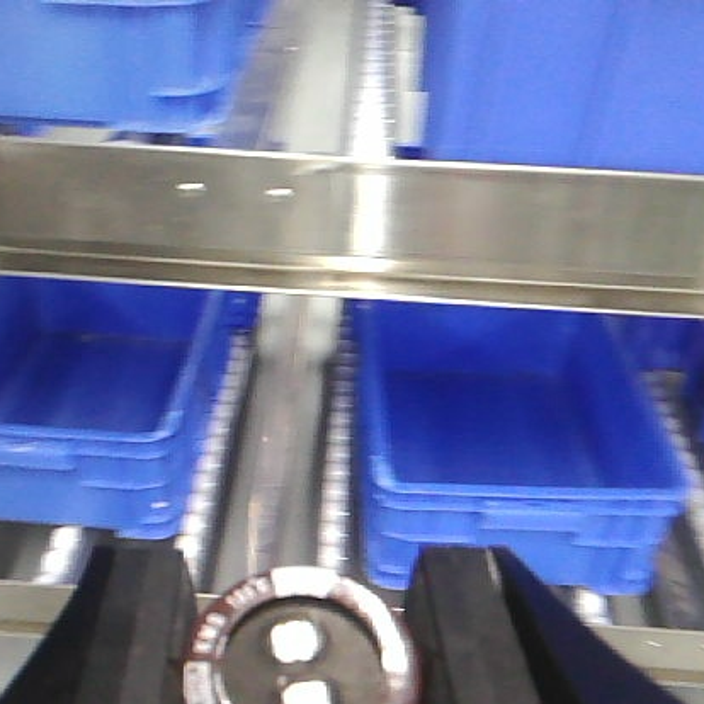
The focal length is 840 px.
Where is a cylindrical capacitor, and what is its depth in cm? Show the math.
Pixel: (301, 672)
Edge pixels: (184, 691), (419, 691)
Apparent span = 419 - 184 = 235 px
Real span ≈ 2.7 cm
Distance from the camera = focal length × real span / apparent span = 840 × 2.7 / 235 = 9.7 cm
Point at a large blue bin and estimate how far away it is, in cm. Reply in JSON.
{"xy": [512, 432], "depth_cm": 119.7}
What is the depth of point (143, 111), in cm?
62.0
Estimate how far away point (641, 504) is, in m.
0.909
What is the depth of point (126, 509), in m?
1.025
